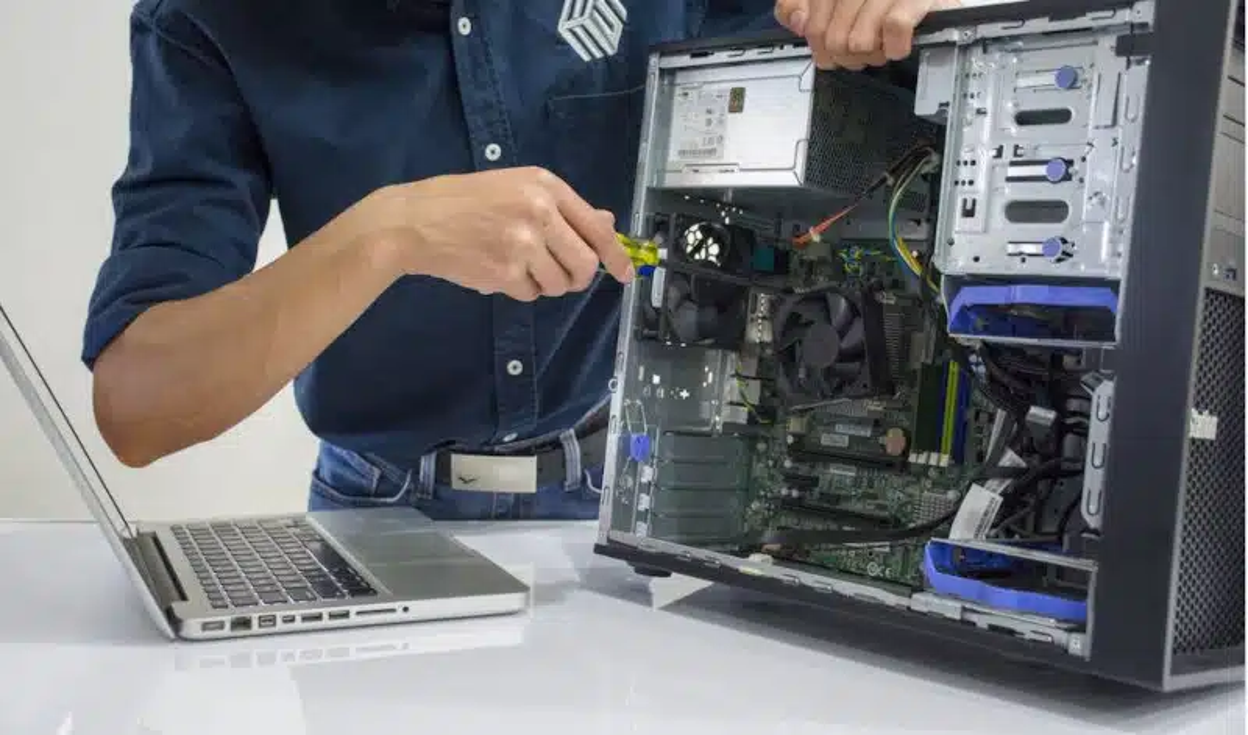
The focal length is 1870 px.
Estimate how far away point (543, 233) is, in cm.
120.5
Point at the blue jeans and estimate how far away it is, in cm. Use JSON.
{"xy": [442, 500], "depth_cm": 151.5}
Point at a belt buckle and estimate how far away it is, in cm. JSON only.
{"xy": [493, 473], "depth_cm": 149.8}
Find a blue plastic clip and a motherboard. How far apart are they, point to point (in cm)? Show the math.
Blue plastic clip: pixel (991, 593), depth ≈ 107.5 cm
Motherboard: pixel (797, 398), depth ≈ 129.1 cm
Gap across the image ≈ 14.2 cm
Depth gap = 129.1 - 107.5 = 21.6 cm
Straight-line distance = sqrt(gap across the image^2 + depth gap^2) = sqrt(14.2^2 + 21.6^2) = 25.8 cm
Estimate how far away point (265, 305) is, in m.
1.295
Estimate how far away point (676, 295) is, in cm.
128.1
